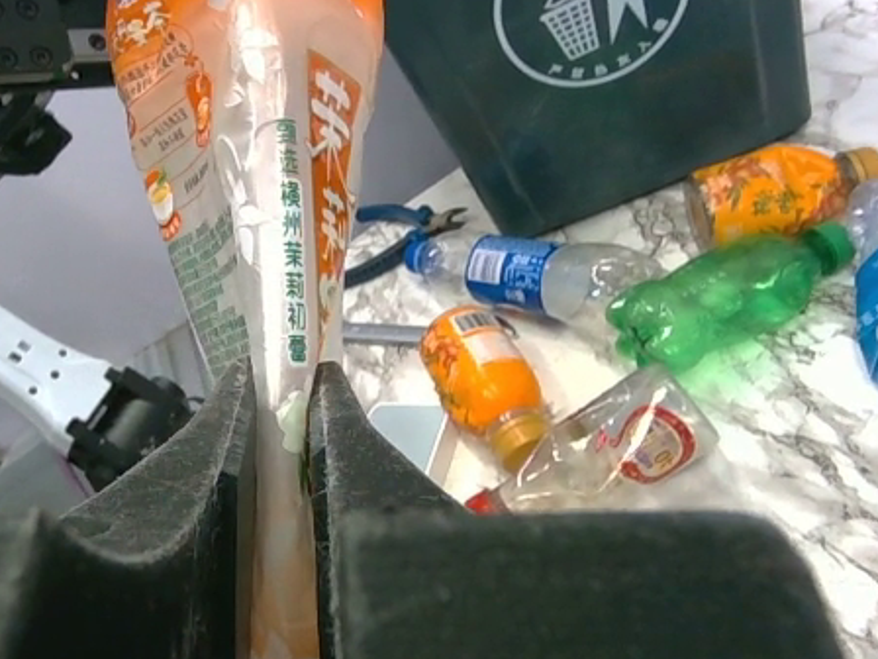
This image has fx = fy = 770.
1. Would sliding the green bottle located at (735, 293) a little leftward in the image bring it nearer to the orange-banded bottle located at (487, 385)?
Yes
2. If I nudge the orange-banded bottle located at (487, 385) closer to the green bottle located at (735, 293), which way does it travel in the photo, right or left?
Right
